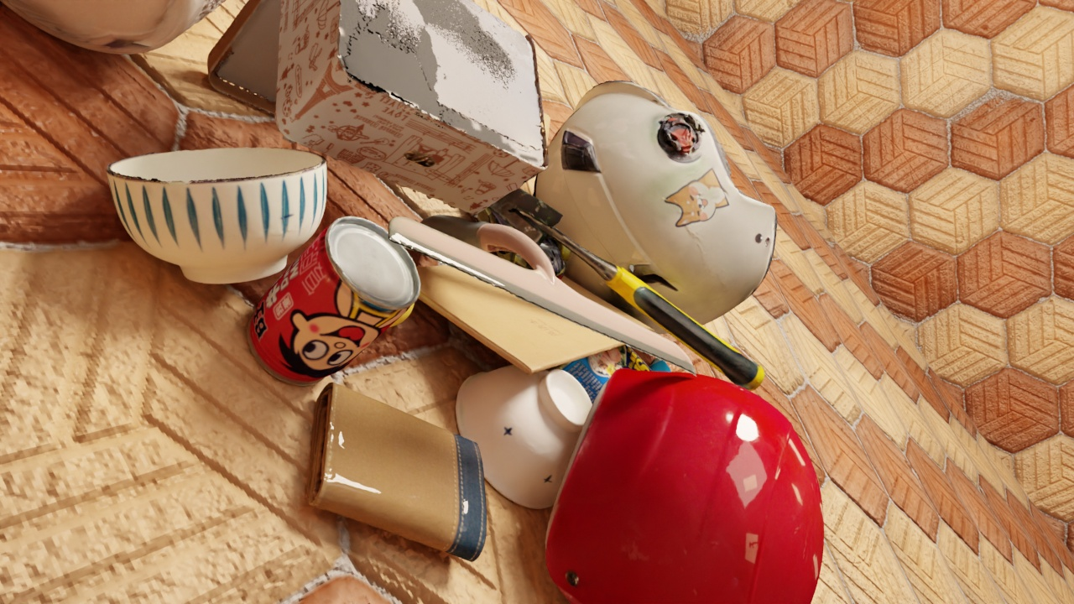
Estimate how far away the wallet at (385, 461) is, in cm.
47.1
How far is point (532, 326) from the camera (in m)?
0.65
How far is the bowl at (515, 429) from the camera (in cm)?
58.4
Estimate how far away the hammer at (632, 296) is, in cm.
66.6
